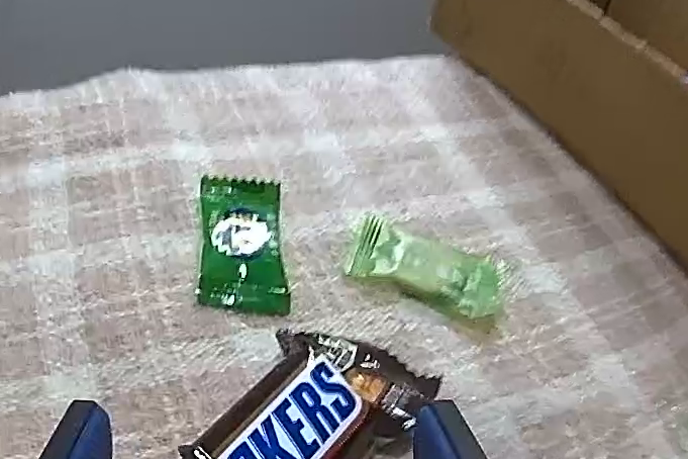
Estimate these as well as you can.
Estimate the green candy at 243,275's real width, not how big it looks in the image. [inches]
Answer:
About 0.9 in.
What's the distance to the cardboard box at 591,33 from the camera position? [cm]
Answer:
About 19.7 cm.
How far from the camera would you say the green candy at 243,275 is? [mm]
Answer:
About 165 mm.
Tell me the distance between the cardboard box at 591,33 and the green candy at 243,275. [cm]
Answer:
About 15.6 cm.
